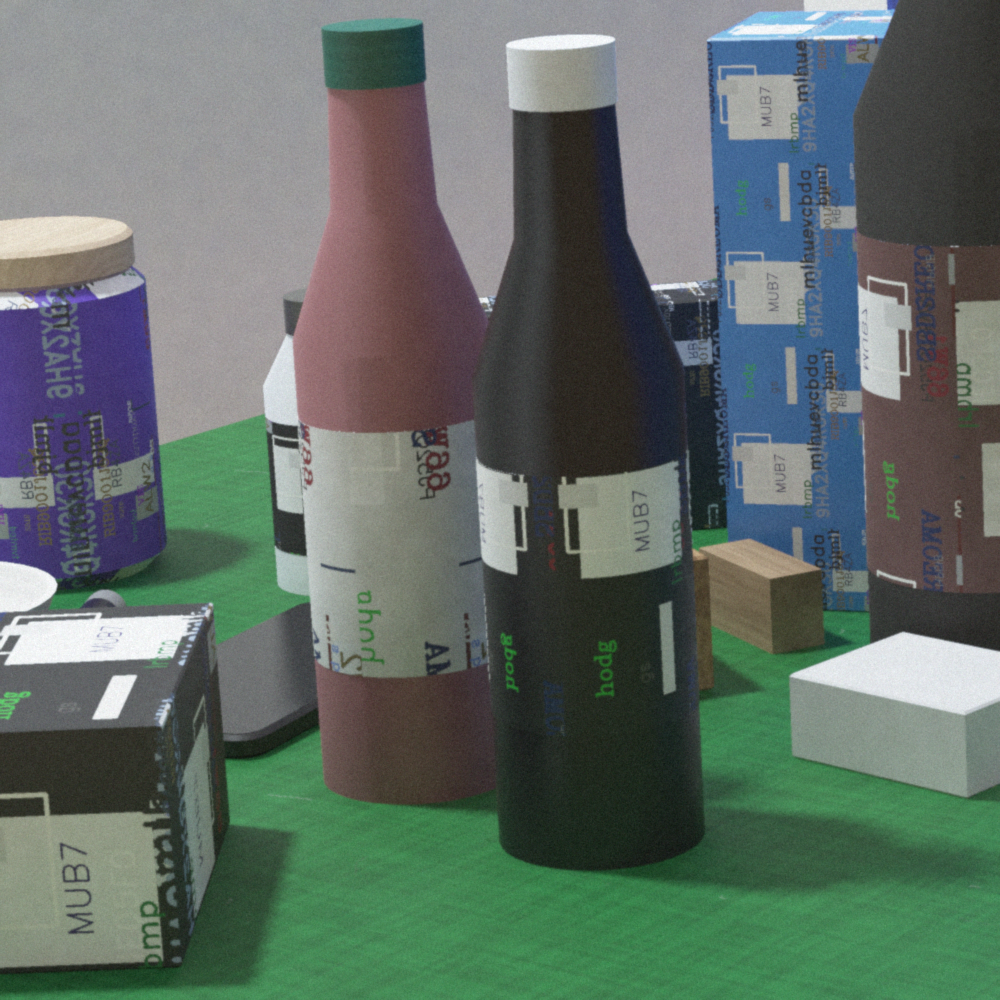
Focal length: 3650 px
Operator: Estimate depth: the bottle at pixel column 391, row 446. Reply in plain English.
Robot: As far as I can tell, the bottle at pixel column 391, row 446 is 107.0 cm from the camera.
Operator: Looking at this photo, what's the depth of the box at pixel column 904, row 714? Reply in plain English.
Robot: The box at pixel column 904, row 714 lies at roughly 108.3 cm from the camera.
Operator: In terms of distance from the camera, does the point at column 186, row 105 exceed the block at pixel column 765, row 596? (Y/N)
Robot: Y
